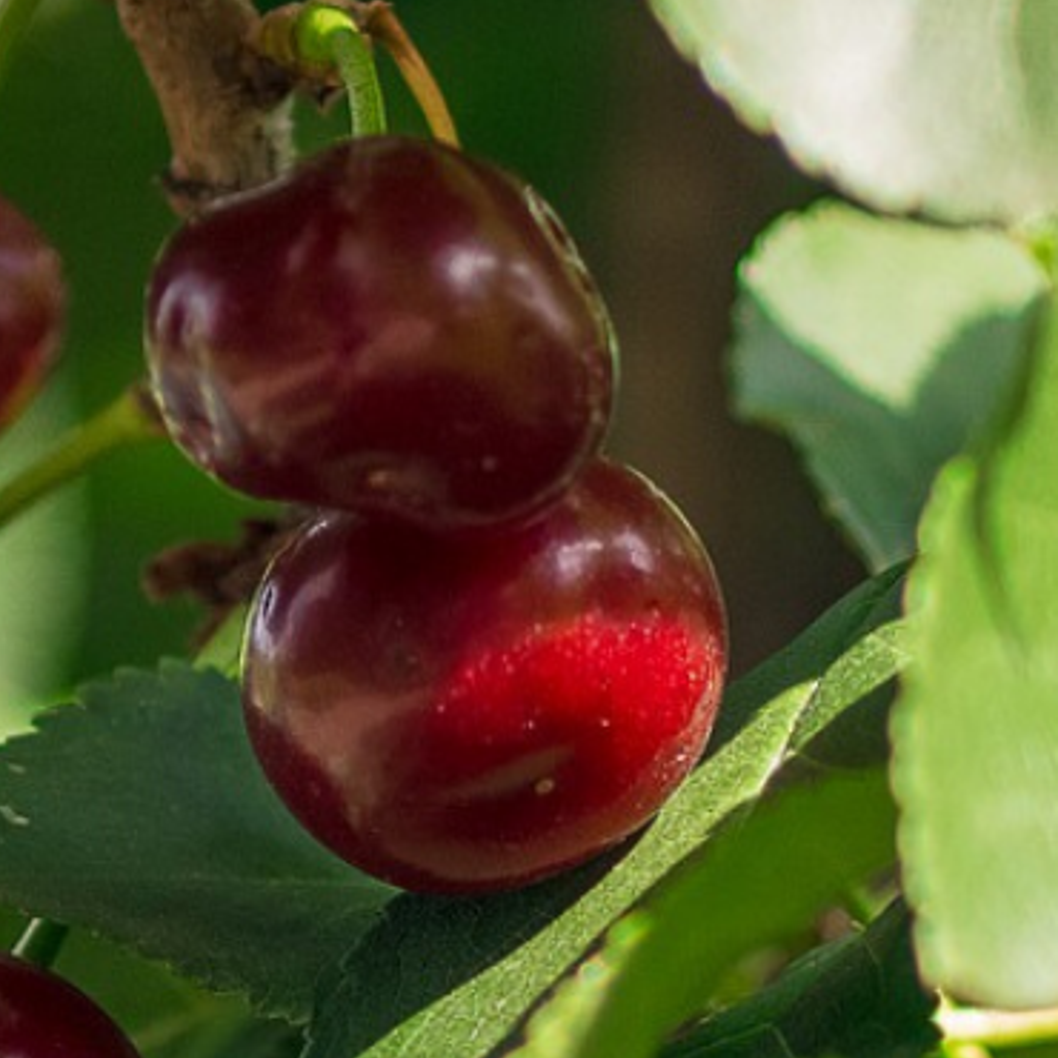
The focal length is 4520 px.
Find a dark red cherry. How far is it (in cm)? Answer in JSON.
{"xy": [484, 684], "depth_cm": 18.3}
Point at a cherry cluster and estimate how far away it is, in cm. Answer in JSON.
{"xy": [438, 516], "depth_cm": 18.0}
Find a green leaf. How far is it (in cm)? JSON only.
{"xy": [541, 930], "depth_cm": 18.6}
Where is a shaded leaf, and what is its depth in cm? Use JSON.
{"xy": [135, 859], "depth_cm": 21.0}
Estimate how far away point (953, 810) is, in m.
0.15
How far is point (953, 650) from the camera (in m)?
0.15
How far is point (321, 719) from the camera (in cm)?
18.5
